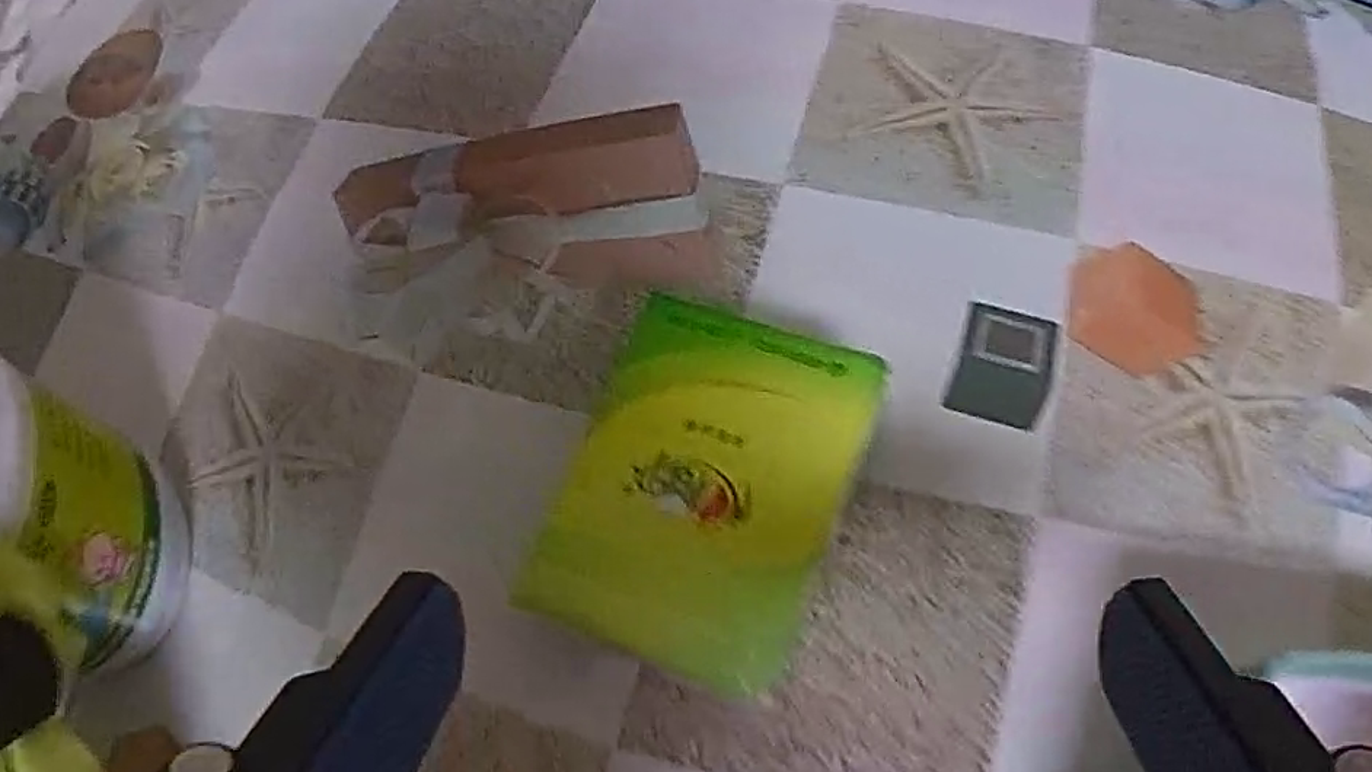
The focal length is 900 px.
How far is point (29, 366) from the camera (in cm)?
20.1
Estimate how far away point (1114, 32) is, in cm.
22.1
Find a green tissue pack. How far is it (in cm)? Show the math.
Location: (680, 545)
Opposite edges: (639, 655), (770, 326)
Apparent size = √((770 − 639)² + (655 − 326)²) = 354 px
Actual size ≈ 6.3 cm
Distance from the camera = focal length × actual size / apparent size = 900 × 6.3 / 354 = 16.0 cm
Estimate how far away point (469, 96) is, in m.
0.226
